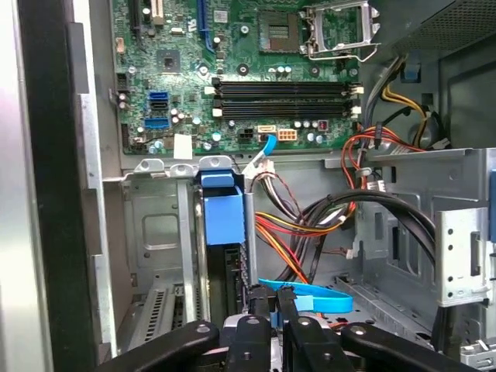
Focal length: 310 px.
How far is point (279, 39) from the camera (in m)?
0.310
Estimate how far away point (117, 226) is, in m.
0.272
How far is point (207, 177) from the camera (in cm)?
15.9
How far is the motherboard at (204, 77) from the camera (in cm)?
31.3
